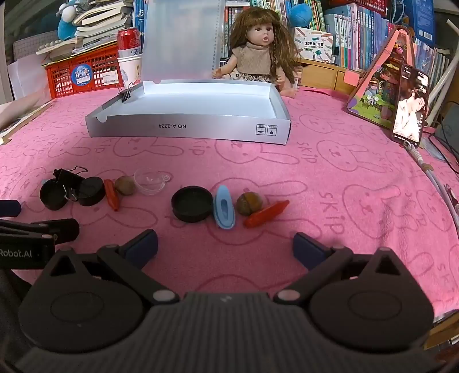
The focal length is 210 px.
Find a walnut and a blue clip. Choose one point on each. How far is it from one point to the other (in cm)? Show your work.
Walnut: at (249, 203), depth ~ 17.2 cm
Blue clip: at (224, 211), depth ~ 17.1 cm
Difference across the image ~ 2.1 cm
Depth difference = 17.2 - 17.1 = 0.1 cm
Total distance = sqrt(difference across the image**2 + depth difference**2) = sqrt(2.1**2 + 0.1**2) = 2.1 cm
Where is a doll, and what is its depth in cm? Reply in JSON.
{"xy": [258, 51], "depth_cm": 45.3}
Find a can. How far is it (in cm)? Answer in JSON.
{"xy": [128, 39], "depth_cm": 42.5}
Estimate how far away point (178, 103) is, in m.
0.383
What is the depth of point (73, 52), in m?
0.466
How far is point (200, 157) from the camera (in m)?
0.244
